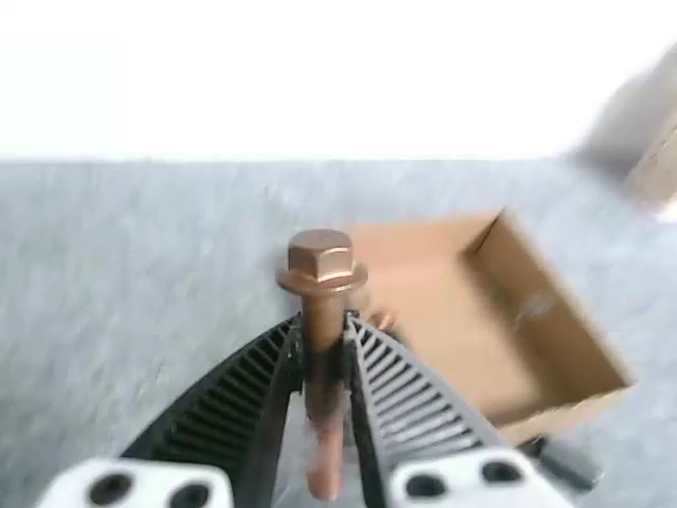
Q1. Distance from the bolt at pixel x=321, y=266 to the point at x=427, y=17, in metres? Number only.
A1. 0.379

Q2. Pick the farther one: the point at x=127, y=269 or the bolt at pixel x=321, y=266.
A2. point at x=127, y=269

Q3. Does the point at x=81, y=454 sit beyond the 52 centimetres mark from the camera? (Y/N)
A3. N

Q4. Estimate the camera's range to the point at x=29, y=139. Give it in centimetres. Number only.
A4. 39.6

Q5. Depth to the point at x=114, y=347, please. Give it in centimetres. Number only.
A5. 29.6

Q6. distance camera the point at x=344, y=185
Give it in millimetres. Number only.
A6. 460

